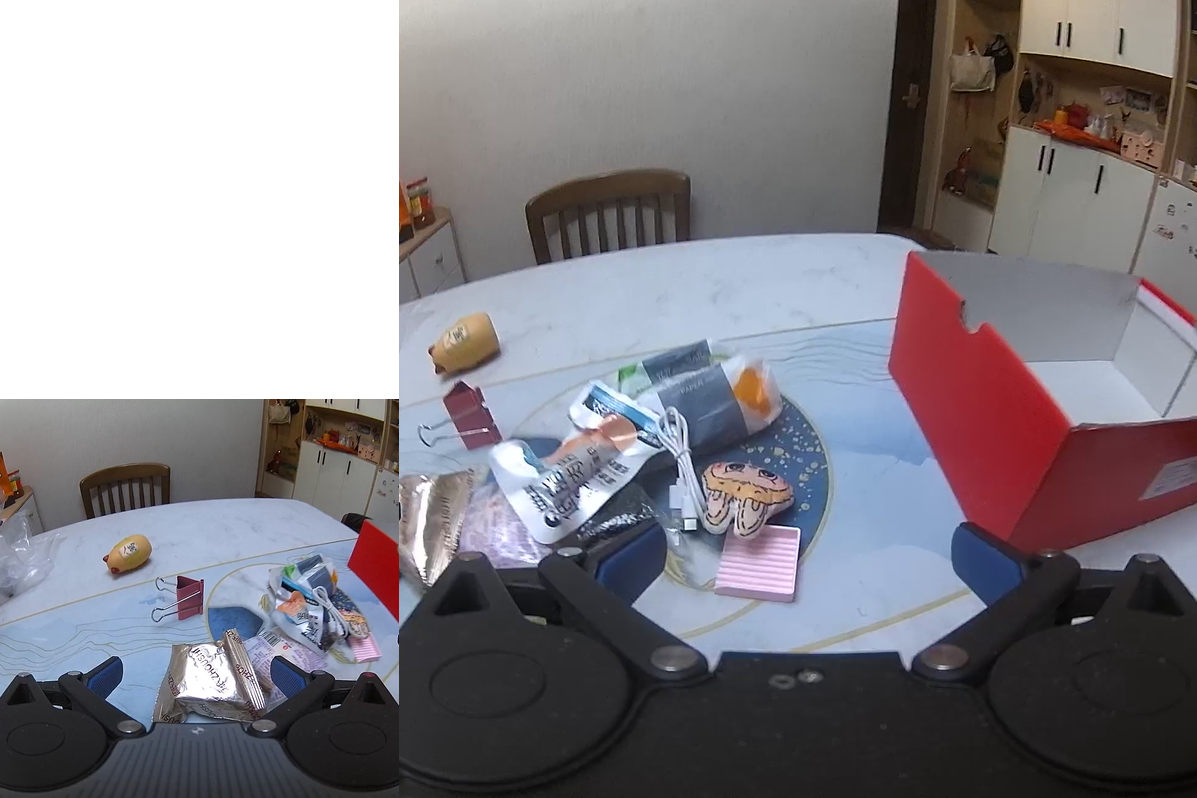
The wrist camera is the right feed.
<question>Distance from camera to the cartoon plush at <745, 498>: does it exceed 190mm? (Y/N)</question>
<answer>Y.</answer>
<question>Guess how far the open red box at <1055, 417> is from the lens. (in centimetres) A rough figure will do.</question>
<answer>18cm.</answer>
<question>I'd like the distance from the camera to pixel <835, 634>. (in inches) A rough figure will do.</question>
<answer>8in.</answer>
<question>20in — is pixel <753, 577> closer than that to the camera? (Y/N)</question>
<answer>Y.</answer>
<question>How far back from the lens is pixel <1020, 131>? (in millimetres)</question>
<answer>1981mm.</answer>
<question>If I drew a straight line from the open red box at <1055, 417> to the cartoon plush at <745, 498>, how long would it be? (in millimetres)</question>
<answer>161mm.</answer>
